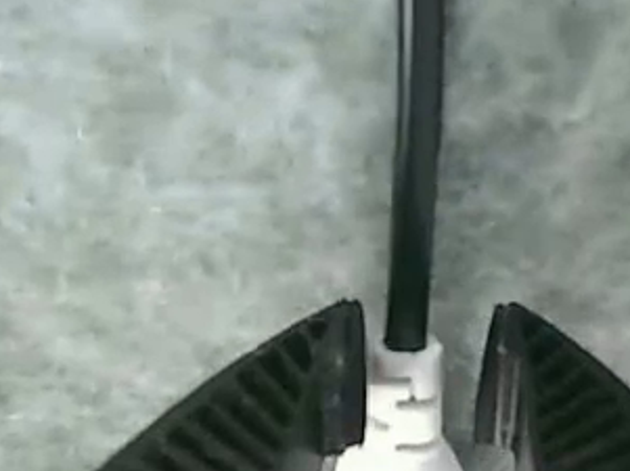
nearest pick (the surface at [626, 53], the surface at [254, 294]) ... The surface at [626, 53].
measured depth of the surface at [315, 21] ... 110 mm.
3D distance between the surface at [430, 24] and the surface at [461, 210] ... 26 mm.
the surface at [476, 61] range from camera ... 109 mm.
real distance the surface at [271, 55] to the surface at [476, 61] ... 24 mm.
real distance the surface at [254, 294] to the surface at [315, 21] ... 39 mm.
